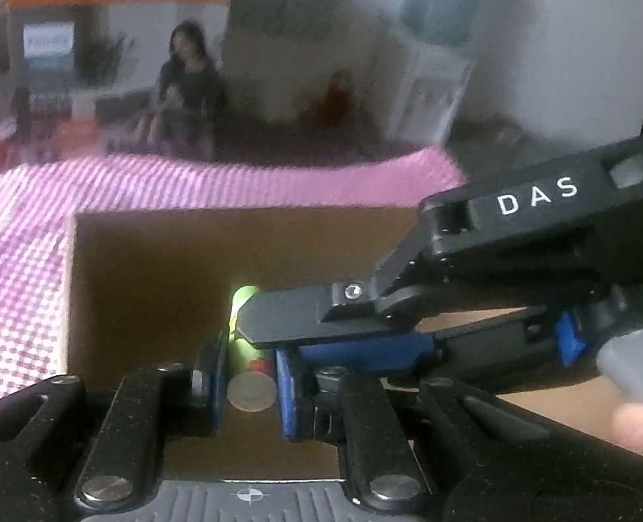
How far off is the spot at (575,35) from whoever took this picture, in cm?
165.6 cm.
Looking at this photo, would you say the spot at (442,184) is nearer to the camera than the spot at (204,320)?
No.
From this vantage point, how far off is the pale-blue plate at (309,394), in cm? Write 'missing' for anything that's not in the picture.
missing
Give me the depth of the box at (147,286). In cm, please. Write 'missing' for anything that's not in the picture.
28.6 cm.
